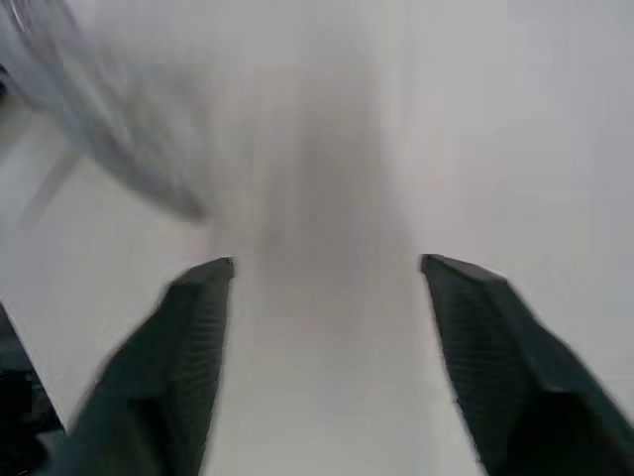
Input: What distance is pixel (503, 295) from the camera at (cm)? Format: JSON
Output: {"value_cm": 7.1}
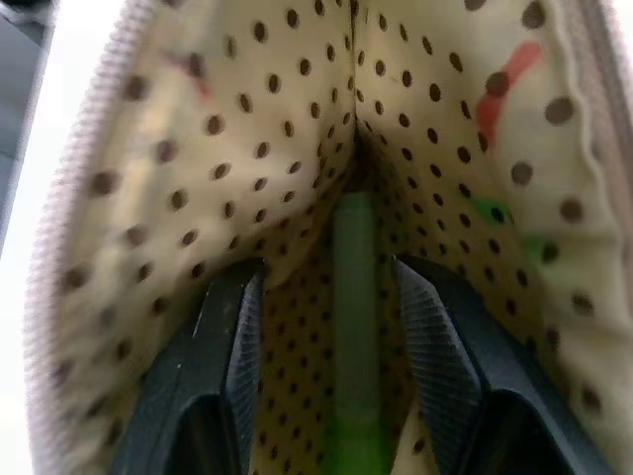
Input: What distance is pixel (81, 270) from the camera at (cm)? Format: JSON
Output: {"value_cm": 6.0}
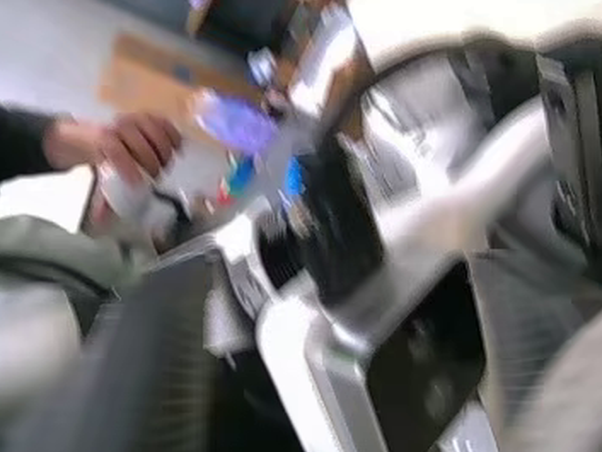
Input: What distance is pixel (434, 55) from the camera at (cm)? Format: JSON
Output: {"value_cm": 21.0}
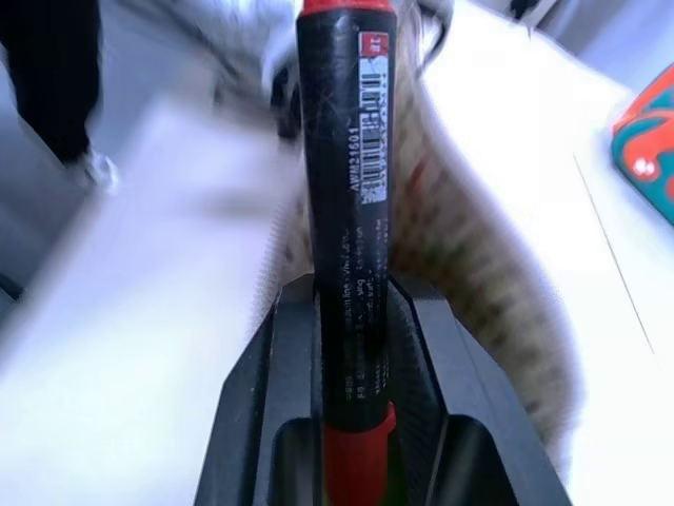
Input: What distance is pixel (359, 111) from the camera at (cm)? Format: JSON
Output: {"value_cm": 7.5}
